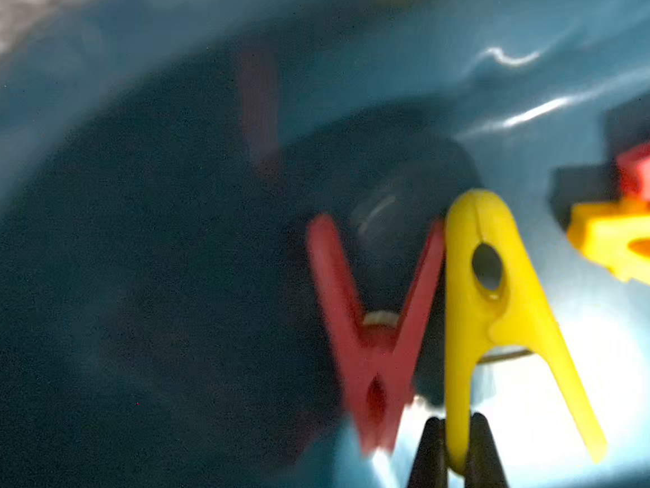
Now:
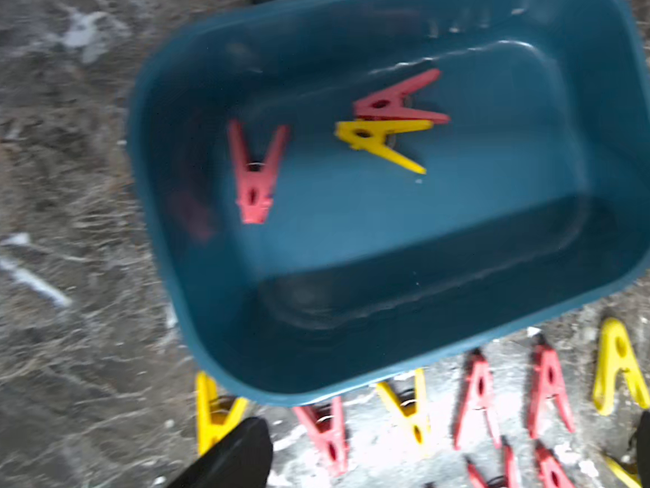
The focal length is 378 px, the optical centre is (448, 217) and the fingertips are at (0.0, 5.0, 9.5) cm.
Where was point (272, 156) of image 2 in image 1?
[417, 302]
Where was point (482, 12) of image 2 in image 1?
out of view
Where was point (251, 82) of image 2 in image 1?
[373, 124]
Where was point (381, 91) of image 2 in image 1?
out of view
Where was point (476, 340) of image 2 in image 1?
out of view
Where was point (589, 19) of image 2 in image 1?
out of view
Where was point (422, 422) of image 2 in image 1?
out of view
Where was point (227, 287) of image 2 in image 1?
out of view
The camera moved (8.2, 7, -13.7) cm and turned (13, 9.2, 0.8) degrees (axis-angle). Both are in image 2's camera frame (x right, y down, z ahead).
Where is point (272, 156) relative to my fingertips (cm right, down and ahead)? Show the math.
In image 1: (417, 302)
Lens distortion: small
With the camera's turn undone = (417, 302) rotated by (-13, -9.2, -0.8) degrees = (351, 404)
Disparity in y = 404 - 156 = 248 px
Pixels from centre = 404 - 217 = 187 px
Depth = (focal length * move down - pixels from centre * move ahead) / disparity = (378 * 7 - 187 * (-13.7)) / 248 = (2646 - (-2561.9)) / 248 = 5207.9 / 248 = 21.0 cm
Right of the camera ≈ -9.8 cm
Down from the camera ≈ -3.2 cm
Offset = (right, down, depth) - fingertips = (-9.8, -3.2, 21.0) - (0.0, 5.0, 9.5) = (-9.8, -8.2, 11.5) cm
Is that point where the fingertips would close? no
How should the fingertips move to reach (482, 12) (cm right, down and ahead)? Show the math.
In image 1: out of view, so can't triangulate
Estimated depth ≈ 21.4 cm
Right of the camera ≈ 2.0 cm
Down from the camera ≈ -10.9 cm
Offset = (right, down, depth) - fingertips = (2.0, -10.9, 21.4) - (0.0, 5.0, 9.5) = (2.0, -15.9, 11.9) cm
Is that point where the fingertips would close? no
